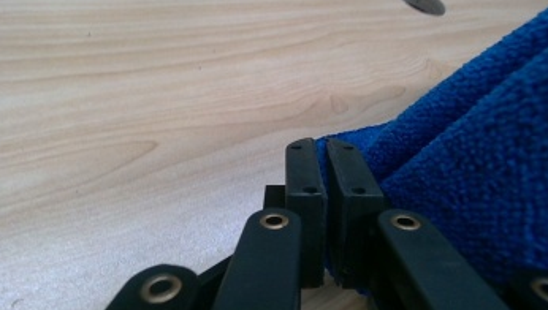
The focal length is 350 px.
[INFO] blue cloth position in the image: (520,155)
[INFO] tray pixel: Tray not visible
[INFO] measured depth of the spot at pixel (260,103): 19 centimeters
